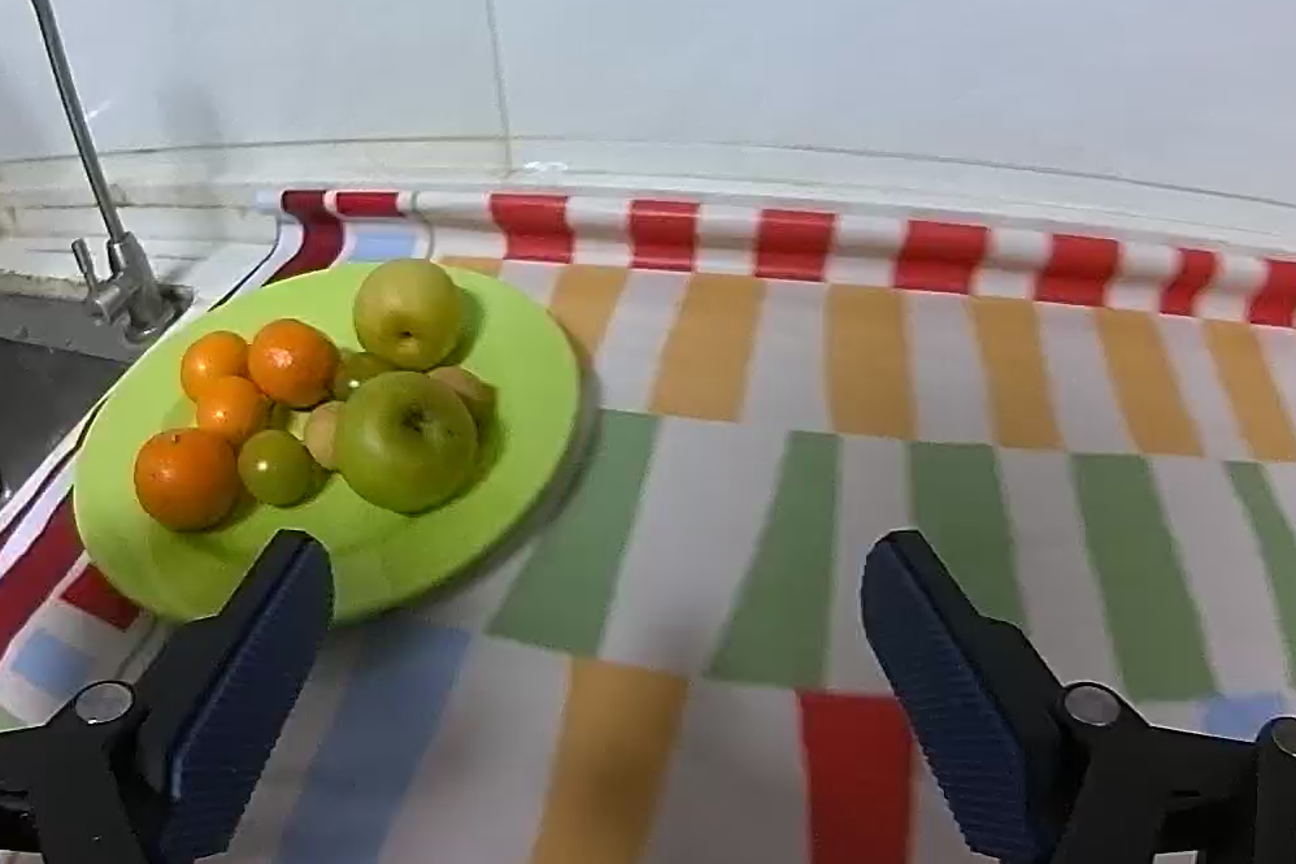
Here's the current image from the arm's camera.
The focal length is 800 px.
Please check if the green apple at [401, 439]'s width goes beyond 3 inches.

No

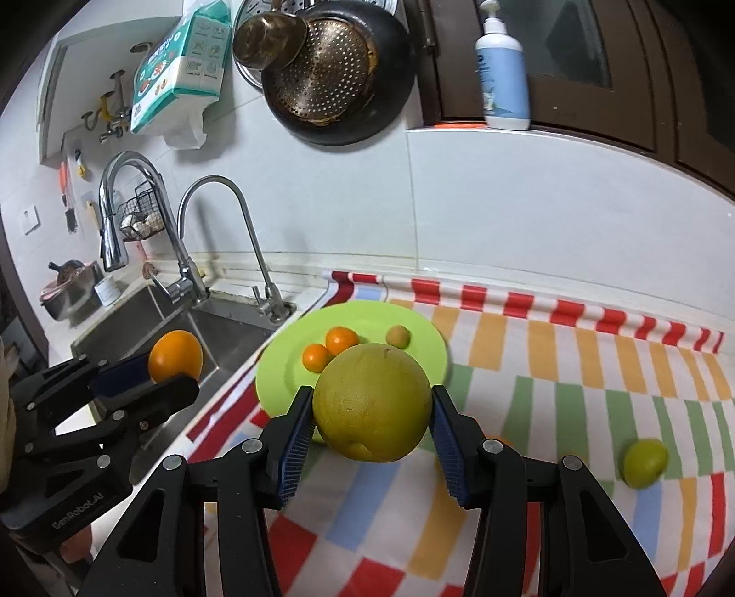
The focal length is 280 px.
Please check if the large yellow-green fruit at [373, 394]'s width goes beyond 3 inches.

No

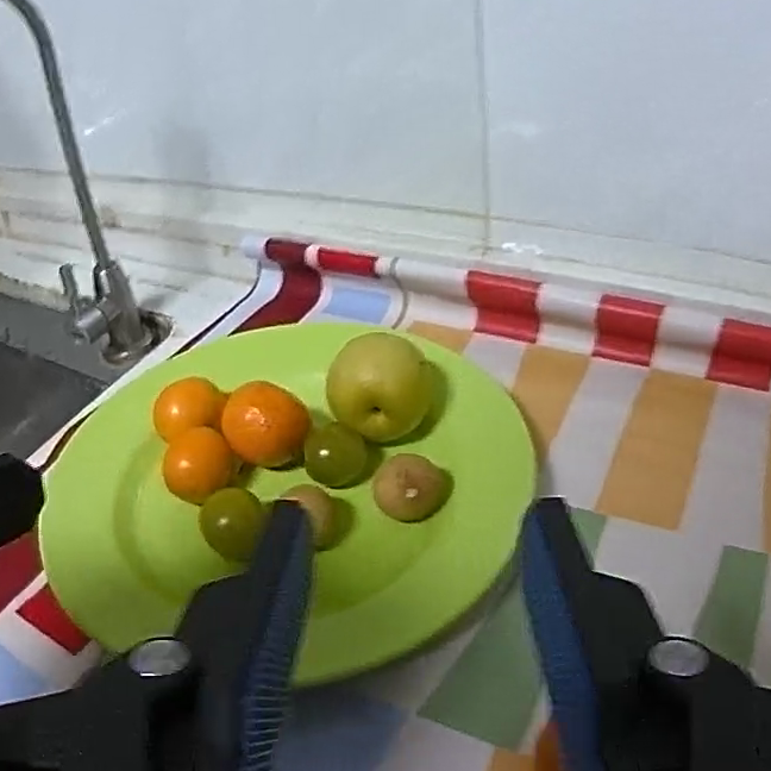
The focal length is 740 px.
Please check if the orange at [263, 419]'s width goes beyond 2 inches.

No

